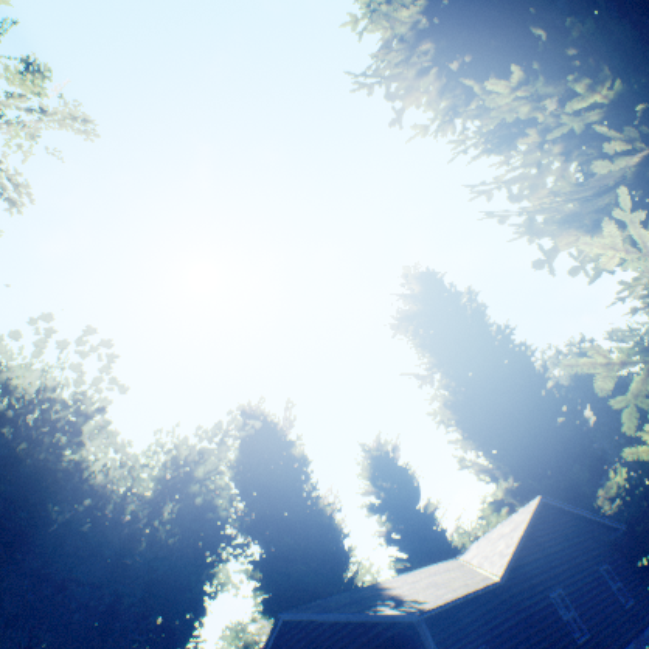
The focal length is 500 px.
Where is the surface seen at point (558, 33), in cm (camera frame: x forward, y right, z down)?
(601, 309, -385)

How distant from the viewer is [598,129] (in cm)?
512

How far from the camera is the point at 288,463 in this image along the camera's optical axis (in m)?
31.5

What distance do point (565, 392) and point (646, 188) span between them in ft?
84.4

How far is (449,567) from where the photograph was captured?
2206 cm

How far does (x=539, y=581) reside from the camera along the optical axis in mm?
19308

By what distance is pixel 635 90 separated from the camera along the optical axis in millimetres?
5124

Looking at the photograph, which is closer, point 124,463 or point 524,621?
point 524,621

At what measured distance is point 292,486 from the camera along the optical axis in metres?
31.5

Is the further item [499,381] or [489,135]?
[499,381]

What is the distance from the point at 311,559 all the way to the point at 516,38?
28802 mm

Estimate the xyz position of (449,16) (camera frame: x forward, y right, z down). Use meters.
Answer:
(7.19, 1.97, -4.85)

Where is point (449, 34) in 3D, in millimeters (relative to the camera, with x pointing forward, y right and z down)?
(7533, 2052, -4754)

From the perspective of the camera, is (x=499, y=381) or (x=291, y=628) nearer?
(x=291, y=628)

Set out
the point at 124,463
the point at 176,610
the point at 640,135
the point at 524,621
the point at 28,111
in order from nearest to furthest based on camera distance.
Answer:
the point at 640,135 < the point at 28,111 < the point at 524,621 < the point at 124,463 < the point at 176,610

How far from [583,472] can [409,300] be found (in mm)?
15562

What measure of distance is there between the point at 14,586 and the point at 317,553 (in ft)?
46.0

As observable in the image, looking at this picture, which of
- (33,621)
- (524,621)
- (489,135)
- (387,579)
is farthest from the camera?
(33,621)

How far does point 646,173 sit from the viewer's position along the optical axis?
18.1 ft

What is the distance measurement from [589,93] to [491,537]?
21.8 metres

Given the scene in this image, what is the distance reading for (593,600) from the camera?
2057 centimetres

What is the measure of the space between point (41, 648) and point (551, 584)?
834 inches

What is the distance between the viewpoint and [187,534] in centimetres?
2984
